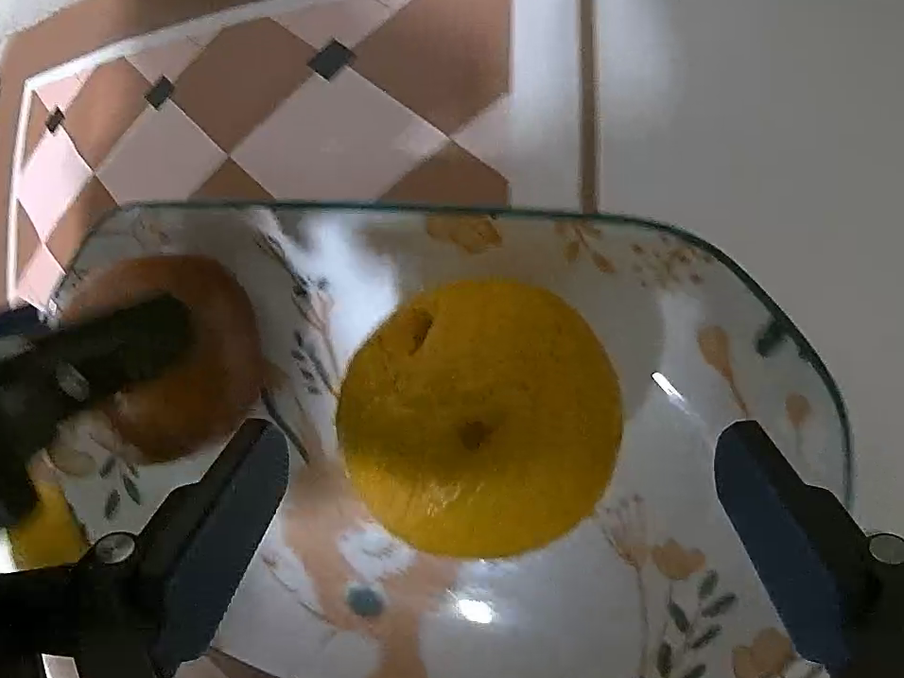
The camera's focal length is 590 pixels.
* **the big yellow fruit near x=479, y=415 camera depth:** 0.101 meters.
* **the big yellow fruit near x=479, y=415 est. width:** 0.055 meters.
